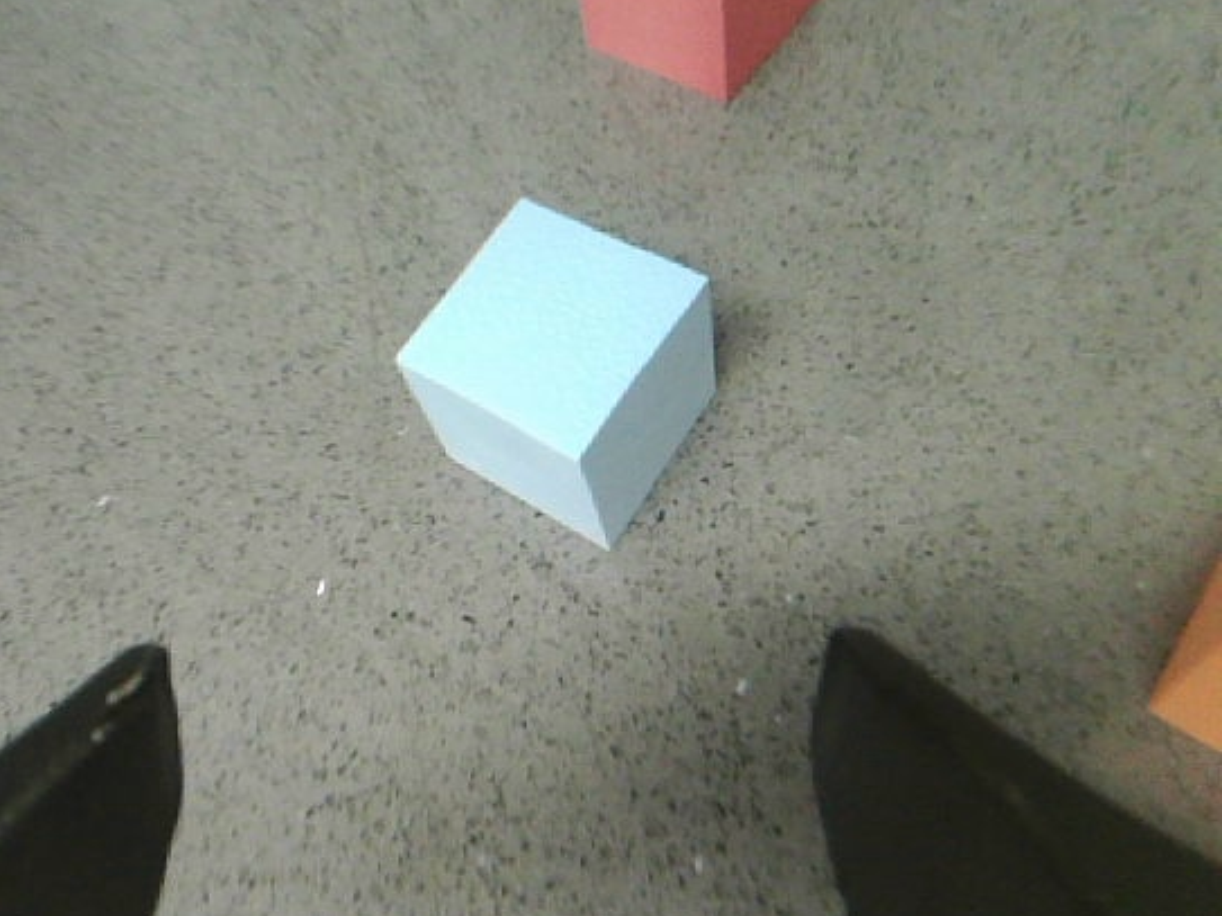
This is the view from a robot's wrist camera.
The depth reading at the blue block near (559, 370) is 27.9 cm.
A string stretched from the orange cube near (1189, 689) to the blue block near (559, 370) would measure 15.8 cm.
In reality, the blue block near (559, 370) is 8.1 cm wide.
